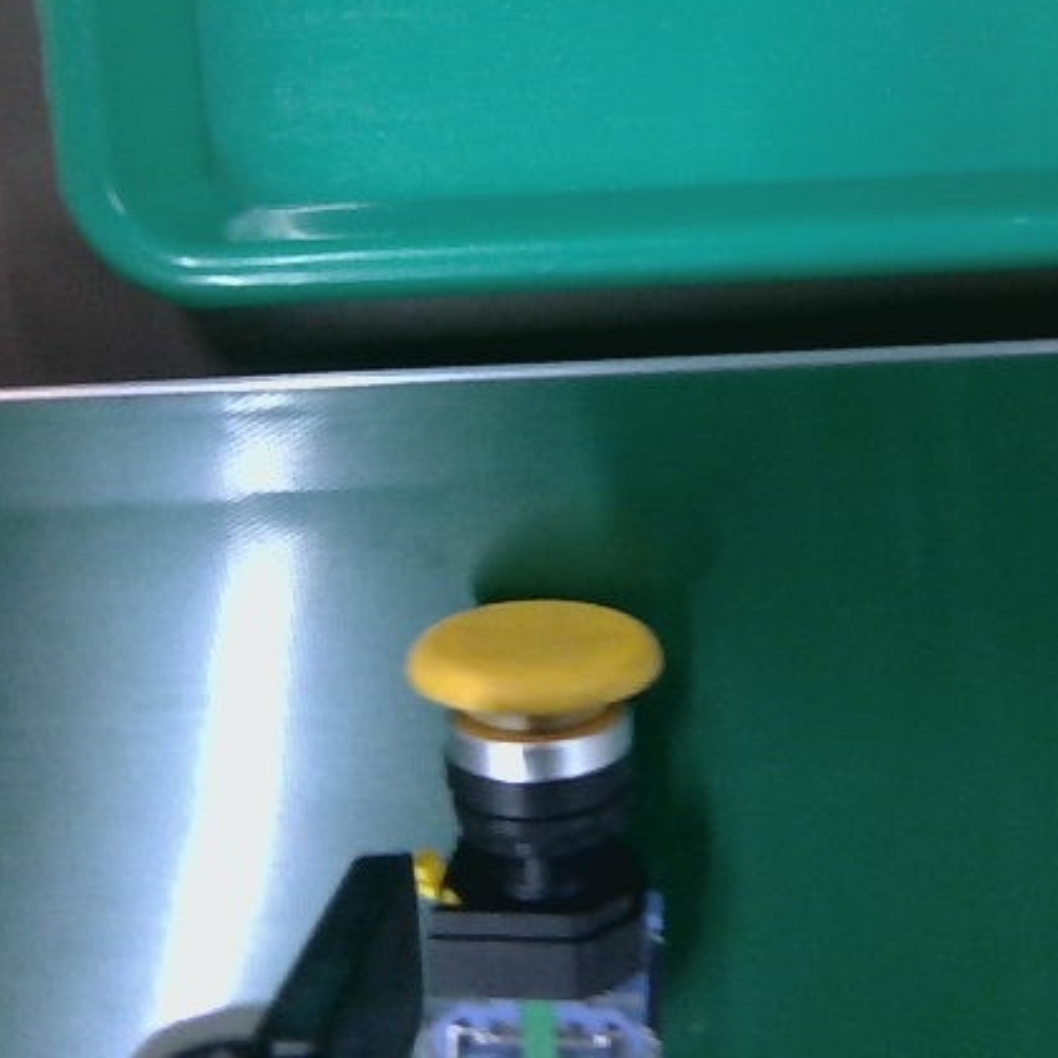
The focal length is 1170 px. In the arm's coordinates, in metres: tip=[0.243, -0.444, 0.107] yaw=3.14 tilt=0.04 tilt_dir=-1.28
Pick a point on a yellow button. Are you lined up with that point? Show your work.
Yellow button: at (529, 655)
Where the gripper would land: (750, 778)
Offset right in the picture ≈ -0.032 m
Offset up in the picture ≈ 0.028 m
Picture right, in the arm's axes = (cos(yaw), sin(yaw)) = (cos(3.14), sin(3.14)) = (-1.000, 0.002)
Picture up, in the arm's axes = (-sin(yaw), cos(yaw)) = (-0.002, -1.000)
Move = offset right × picture right + offset up × picture up = -0.032 × (-1.000, 0.002) + 0.028 × (-0.002, -1.000) = (0.032, -0.028) m
Target = tip + move = (0.243, -0.444) + (0.032, -0.028) = (0.275, -0.472) m
Length of the move = √(0.032² + (-0.028)²) = 0.043 m
Lined up (within 0.02 m)? 0.043 ≥ 0.02, so no
